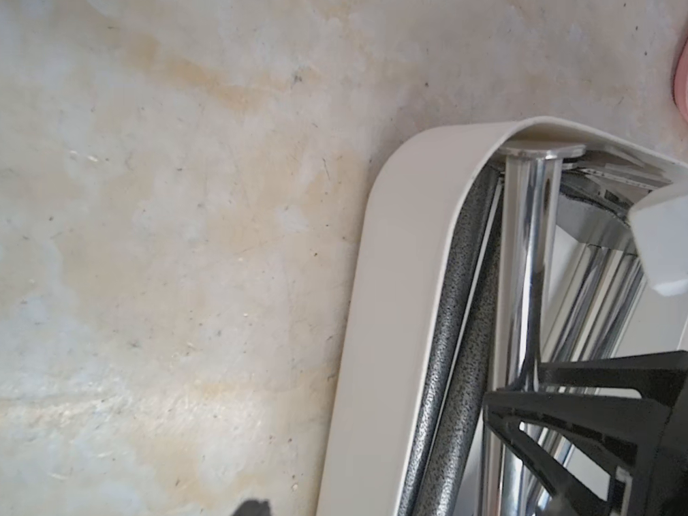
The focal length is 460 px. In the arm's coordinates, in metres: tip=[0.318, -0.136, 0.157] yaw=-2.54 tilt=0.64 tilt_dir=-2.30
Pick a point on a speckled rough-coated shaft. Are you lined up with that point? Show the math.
Speckled rough-coated shaft: pixel (463, 403)
Going straight down, the gripper lands at: (196, 278)
Error right in the image: about 0.093 m
Error up in the image: about -0.055 m
Image right, in the arm's axes = (cos(yaw), sin(yaw)) = (cos(-2.54), sin(-2.54)) = (-0.824, -0.566)
Image up, in the arm's axes = (-sin(yaw), cos(yaw)) = (0.566, -0.824)
Move = error right * image right + error up * image up = 0.093 * (-0.824, -0.566) + (-0.055) * (0.566, -0.824) = (-0.108, -0.007) m
Goal = tip + move = (0.318, -0.136) + (-0.108, -0.007) = (0.210, -0.143) m
Length of the move = sqrt((-0.108)^2 + (-0.007)^2) = 0.108 m
Lined up (within 0.02 m)? 0.108 >= 0.02, so no
